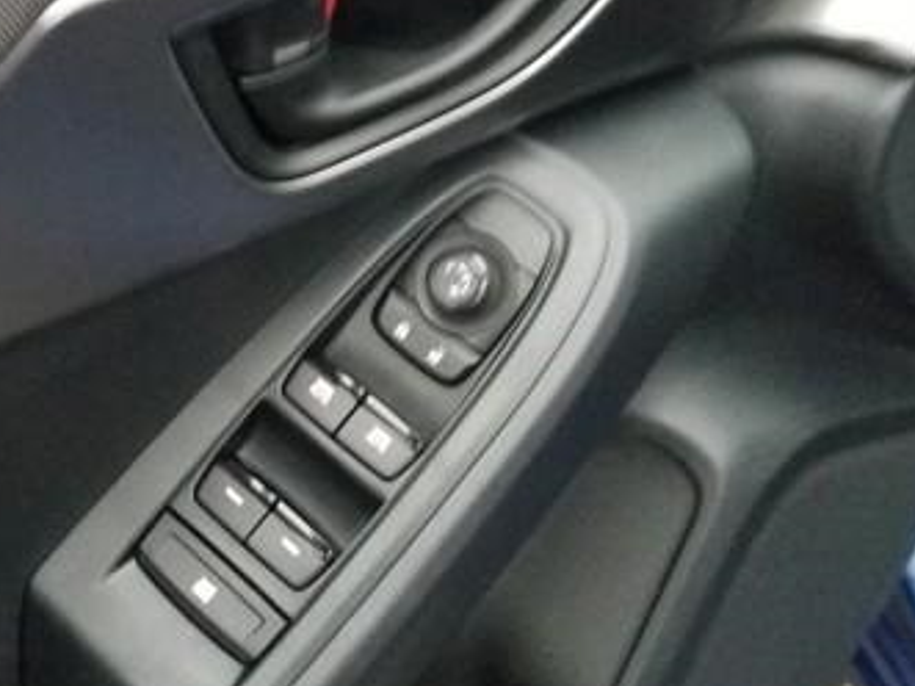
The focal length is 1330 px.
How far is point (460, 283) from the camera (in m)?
0.435
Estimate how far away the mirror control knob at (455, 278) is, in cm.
44.3
